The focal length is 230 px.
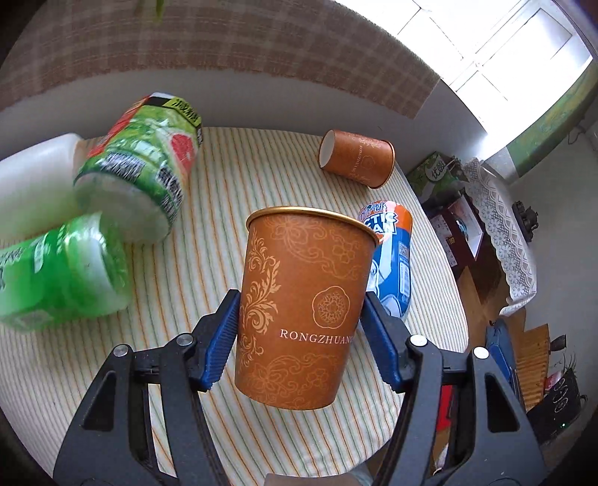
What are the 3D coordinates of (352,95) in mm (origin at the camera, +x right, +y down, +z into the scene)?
(84, -229, 314)

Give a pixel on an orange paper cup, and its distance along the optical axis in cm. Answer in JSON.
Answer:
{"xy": [299, 299], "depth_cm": 8.5}

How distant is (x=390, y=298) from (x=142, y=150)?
197mm

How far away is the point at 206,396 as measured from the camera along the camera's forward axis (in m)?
0.129

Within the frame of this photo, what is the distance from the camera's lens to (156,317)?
139 millimetres

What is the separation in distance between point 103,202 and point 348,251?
13.5 centimetres

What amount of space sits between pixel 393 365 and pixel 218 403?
0.138 meters

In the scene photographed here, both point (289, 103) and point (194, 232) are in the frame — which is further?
point (289, 103)

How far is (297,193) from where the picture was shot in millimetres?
252

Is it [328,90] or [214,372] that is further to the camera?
[328,90]

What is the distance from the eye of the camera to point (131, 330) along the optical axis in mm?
124

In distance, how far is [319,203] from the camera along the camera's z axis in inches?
10.28

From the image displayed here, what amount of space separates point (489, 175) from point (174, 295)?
113.8cm

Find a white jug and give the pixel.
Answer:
(34, 179)

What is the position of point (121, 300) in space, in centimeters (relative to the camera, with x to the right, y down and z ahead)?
(-10.6, 3.7, 10.2)

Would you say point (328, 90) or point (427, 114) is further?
point (427, 114)

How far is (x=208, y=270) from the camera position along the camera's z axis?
17.3 cm

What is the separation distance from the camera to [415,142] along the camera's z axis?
20.43 inches

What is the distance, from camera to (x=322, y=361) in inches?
3.26
